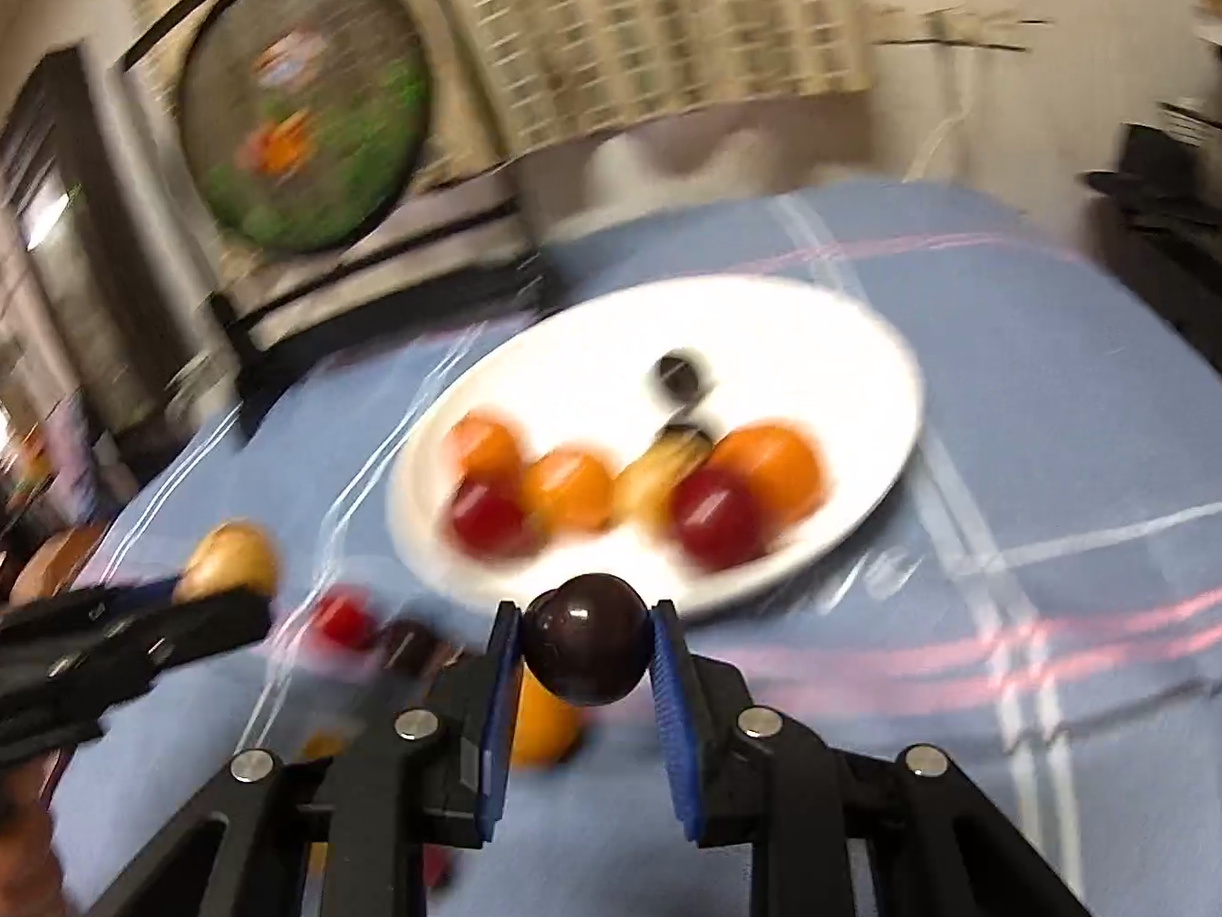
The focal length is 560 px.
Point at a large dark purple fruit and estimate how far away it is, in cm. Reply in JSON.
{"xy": [588, 631], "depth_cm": 10.9}
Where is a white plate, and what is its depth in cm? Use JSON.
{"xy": [800, 353], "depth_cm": 27.9}
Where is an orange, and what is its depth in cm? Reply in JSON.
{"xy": [770, 455], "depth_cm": 19.5}
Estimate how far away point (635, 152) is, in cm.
92.0
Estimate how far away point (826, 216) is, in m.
0.421
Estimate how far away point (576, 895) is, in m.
0.128
